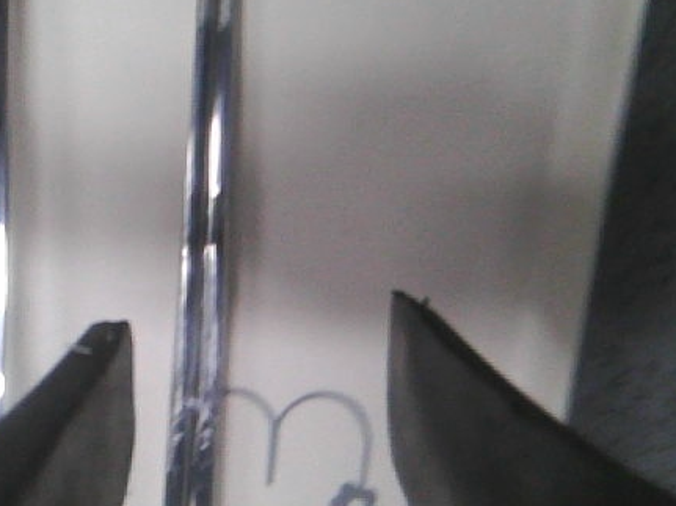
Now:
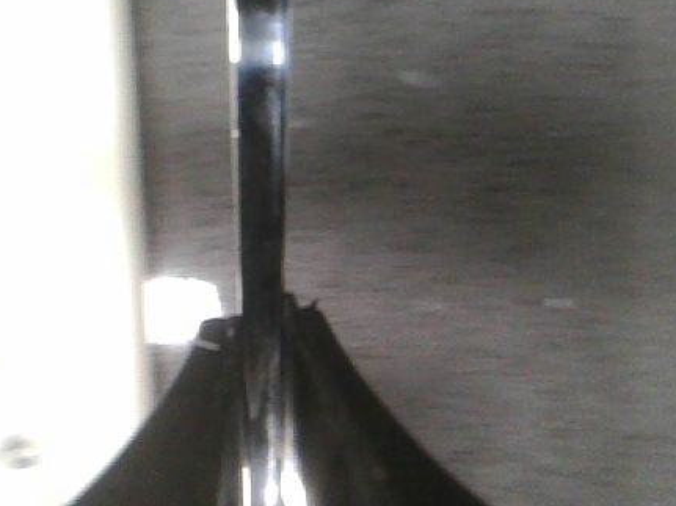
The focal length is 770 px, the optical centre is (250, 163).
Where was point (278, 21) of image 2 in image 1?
moved
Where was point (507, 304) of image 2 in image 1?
out of view
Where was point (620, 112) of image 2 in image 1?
out of view
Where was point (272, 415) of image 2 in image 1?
moved
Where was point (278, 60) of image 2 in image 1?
moved
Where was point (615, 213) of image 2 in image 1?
out of view
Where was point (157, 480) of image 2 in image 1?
on the gripper
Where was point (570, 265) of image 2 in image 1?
out of view
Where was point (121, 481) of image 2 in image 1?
on the gripper
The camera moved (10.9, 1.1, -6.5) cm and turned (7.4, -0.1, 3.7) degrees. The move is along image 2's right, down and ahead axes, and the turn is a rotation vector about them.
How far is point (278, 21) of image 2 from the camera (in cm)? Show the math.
Match in image 1: it moved, so can't triangulate
Depth ~ 8.1 cm
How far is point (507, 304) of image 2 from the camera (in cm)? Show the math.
Match in image 1: out of view, so can't triangulate
Depth ~ 23.7 cm
